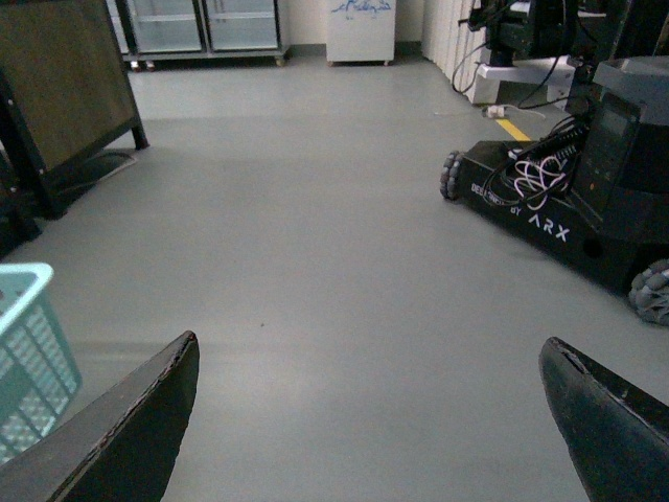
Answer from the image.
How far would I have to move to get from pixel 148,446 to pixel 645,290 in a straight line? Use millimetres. 1010
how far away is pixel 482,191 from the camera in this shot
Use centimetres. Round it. 115
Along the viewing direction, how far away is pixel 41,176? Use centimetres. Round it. 124
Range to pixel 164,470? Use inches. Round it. 3
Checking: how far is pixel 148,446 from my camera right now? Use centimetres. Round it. 8
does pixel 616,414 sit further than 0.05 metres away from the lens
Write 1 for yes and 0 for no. 1
